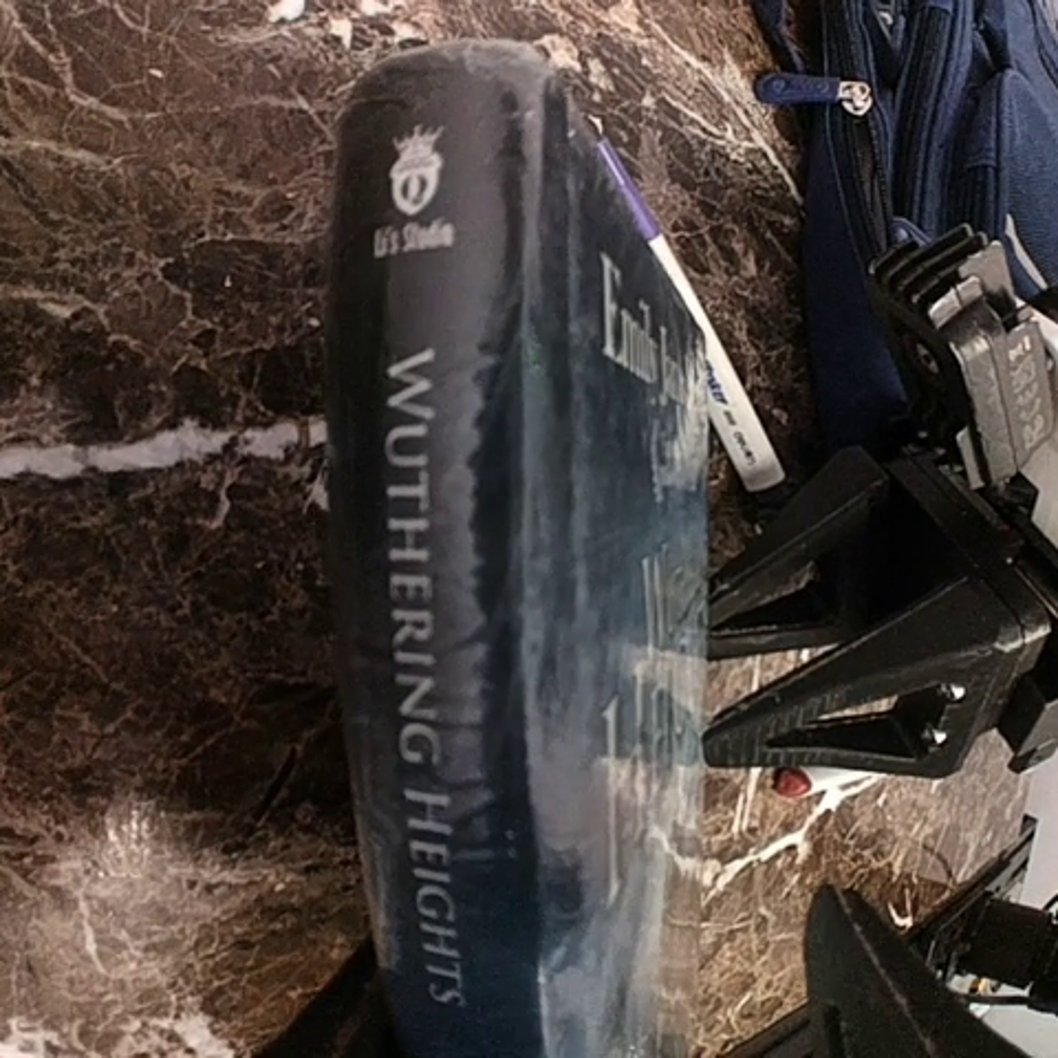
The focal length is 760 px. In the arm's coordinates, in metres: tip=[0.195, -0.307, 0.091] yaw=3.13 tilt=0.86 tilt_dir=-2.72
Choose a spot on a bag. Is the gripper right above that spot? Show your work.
Bag: pixel (1008, 120)
Going straight down, the gripper lands at: (350, 769)
Offset right in the picture: about 0.227 m
Offset up in the picture: about 0.199 m
Picture right, in the arm's axes = (cos(yaw), sin(yaw)) = (cos(3.13), sin(3.13)) = (-1.000, 0.012)
Picture up, in the arm's axes = (-sin(yaw), cos(yaw)) = (-0.012, -1.000)
Move = offset right * picture right + offset up * picture up = 0.227 * (-1.000, 0.012) + 0.199 * (-0.012, -1.000) = (-0.229, -0.196) m
Target = tip + move = (0.195, -0.307) + (-0.229, -0.196) = (-0.034, -0.503) m
Distance to move = sqrt((-0.229)^2 + (-0.196)^2) = 0.301 m
Lined up (within 0.02 m)? 0.301 >= 0.02, so no
